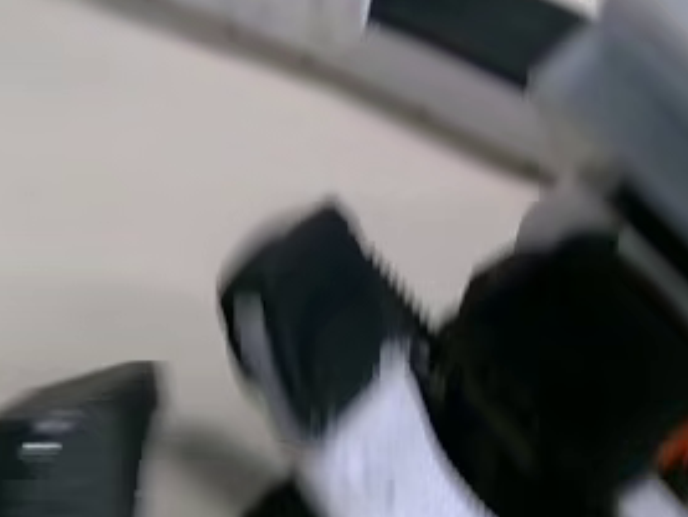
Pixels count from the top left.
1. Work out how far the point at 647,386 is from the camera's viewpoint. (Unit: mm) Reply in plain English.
Depth: 145 mm.
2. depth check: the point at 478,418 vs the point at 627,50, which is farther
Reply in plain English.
The point at 478,418, I'd say.
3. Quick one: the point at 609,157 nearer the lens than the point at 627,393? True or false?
True.
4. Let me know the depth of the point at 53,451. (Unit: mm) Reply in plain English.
I'd estimate 82 mm.
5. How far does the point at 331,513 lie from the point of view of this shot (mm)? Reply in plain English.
Roughly 94 mm.
